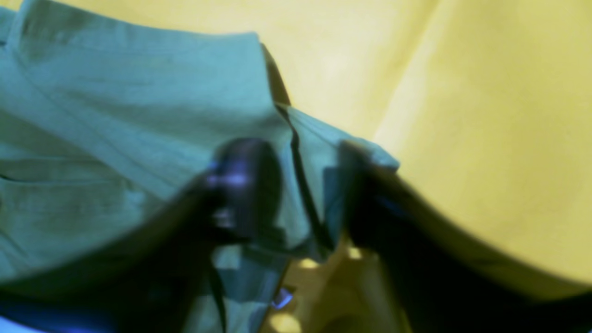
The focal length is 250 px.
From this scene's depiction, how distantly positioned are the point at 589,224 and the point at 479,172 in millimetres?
80

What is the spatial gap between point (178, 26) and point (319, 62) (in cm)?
8.2

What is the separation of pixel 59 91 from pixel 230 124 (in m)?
0.08

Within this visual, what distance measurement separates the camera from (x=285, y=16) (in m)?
0.15

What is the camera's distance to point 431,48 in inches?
5.95

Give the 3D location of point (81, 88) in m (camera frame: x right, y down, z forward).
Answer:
(-0.106, -0.039, 0.124)

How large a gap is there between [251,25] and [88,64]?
0.09 m

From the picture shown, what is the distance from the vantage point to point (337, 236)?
13.6 cm

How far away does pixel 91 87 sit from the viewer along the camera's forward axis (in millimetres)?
124

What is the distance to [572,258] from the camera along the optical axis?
0.514 ft

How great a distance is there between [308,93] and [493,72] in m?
0.11

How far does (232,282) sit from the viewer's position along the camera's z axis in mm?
135

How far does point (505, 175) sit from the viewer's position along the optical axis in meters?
0.15

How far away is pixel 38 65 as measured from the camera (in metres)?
0.12

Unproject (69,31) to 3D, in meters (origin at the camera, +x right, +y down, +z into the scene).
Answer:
(-0.114, -0.068, 0.125)

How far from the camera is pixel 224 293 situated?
13.6 centimetres

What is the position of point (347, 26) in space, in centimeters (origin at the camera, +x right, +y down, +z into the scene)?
(2.9, -8.2, 14.9)

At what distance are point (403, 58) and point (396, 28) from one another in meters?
0.02
